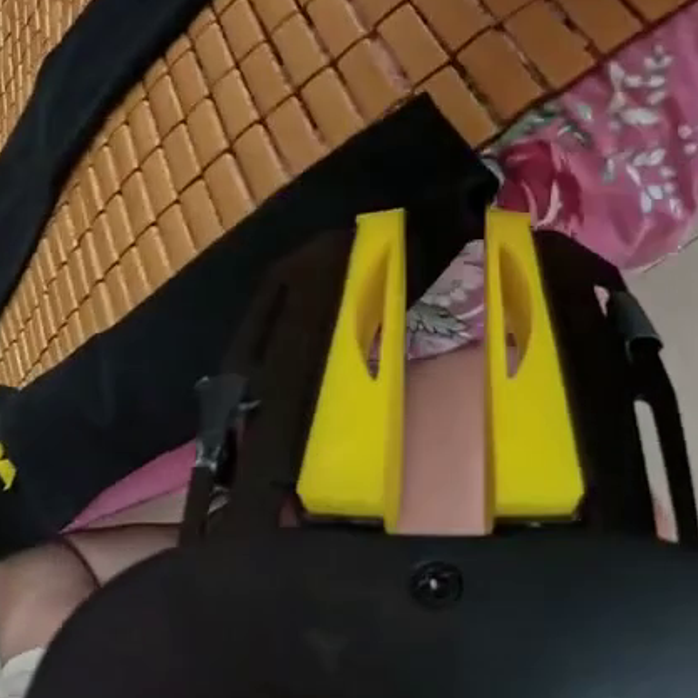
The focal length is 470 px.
Q1. Of the spot at pixel (x=258, y=201) and the spot at pixel (x=524, y=128), which lies nearer to the camera?
A1. The spot at pixel (x=524, y=128)

Q2. Pick the farther one: the spot at pixel (x=452, y=369) or the spot at pixel (x=606, y=139).
A2. The spot at pixel (x=452, y=369)

Q3. please estimate depth for the spot at pixel (x=405, y=2)
Use centimetres.
A3. About 19 cm

